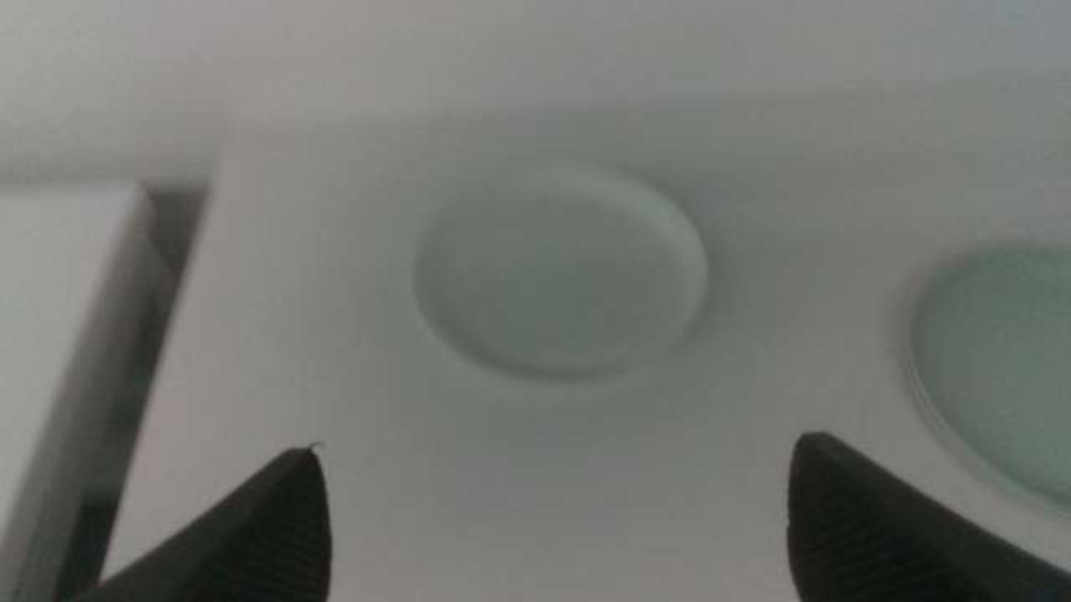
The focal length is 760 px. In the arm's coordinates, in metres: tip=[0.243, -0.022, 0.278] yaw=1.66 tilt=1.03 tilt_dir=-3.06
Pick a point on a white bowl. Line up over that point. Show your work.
White bowl: pixel (563, 268)
Spot straight below the gripper: below the image
Gap right in the image ~ 0.013 m
Gap up in the image ~ 0.264 m
Image right, in the arm's axes = (cos(yaw), sin(yaw)) = (cos(1.66), sin(1.66)) = (-0.089, 0.996)
Image up, in the arm's axes = (-sin(yaw), cos(yaw)) = (-0.996, -0.089)
Move = gap right * image right + gap up * image up = 0.013 * (-0.089, 0.996) + 0.264 * (-0.996, -0.089) = (-0.264, -0.011) m
Goal = tip + move = (0.243, -0.022) + (-0.264, -0.011) = (-0.021, -0.033) m
Length of the move = sqrt((-0.264)**2 + (-0.011)**2) = 0.264 m
Already lined up (within 0.02 m)? 0.264 >= 0.02, so no
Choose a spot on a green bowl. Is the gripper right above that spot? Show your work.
Green bowl: pixel (1003, 377)
Spot straight below the gripper: below the image
Gap right in the image ~ 0.254 m
Gap up in the image ~ 0.165 m
Image right, in the arm's axes = (cos(yaw), sin(yaw)) = (cos(1.66), sin(1.66)) = (-0.089, 0.996)
Image up, in the arm's axes = (-sin(yaw), cos(yaw)) = (-0.996, -0.089)
Move = gap right * image right + gap up * image up = 0.254 * (-0.089, 0.996) + 0.165 * (-0.996, -0.089) = (-0.187, 0.238) m
Goal = tip + move = (0.243, -0.022) + (-0.187, 0.238) = (0.056, 0.216) m
Length of the move = sqrt((-0.187)**2 + 0.238**2) = 0.303 m
Lined up (within 0.02 m)? 0.303 >= 0.02, so no
